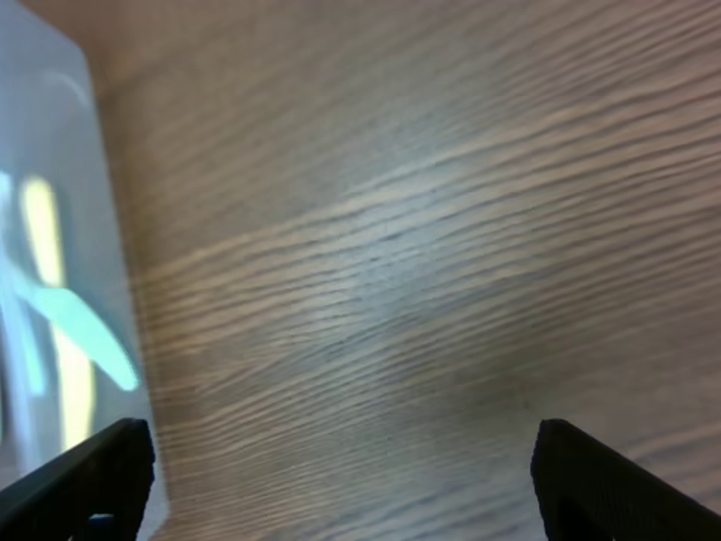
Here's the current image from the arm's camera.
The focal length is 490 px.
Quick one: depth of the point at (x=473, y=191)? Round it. approximately 10 in
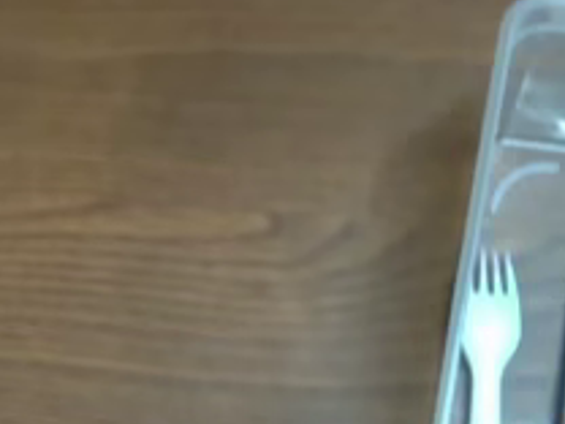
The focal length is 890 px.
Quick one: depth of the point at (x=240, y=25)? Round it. approximately 18 in
